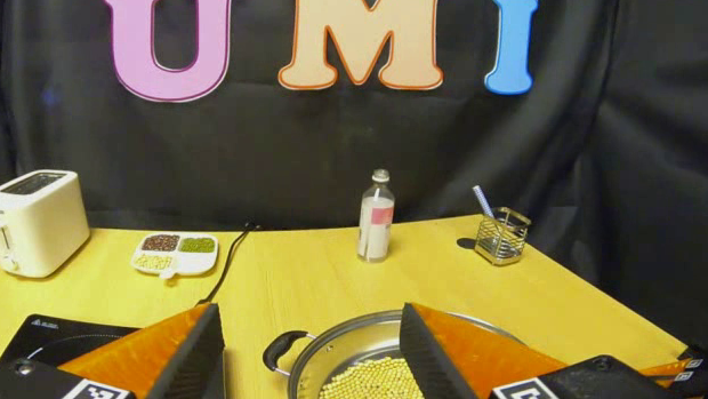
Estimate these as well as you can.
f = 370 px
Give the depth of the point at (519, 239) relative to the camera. Somewhere near 63.7 centimetres.
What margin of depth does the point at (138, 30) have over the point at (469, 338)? Something like 42.4 centimetres.
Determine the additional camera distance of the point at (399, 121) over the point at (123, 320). The point at (399, 121) sits 31.7 centimetres further back.
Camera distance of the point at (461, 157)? Looks like 81.4 centimetres.
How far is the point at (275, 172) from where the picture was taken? The camera is 73.3 centimetres from the point at (275, 172).
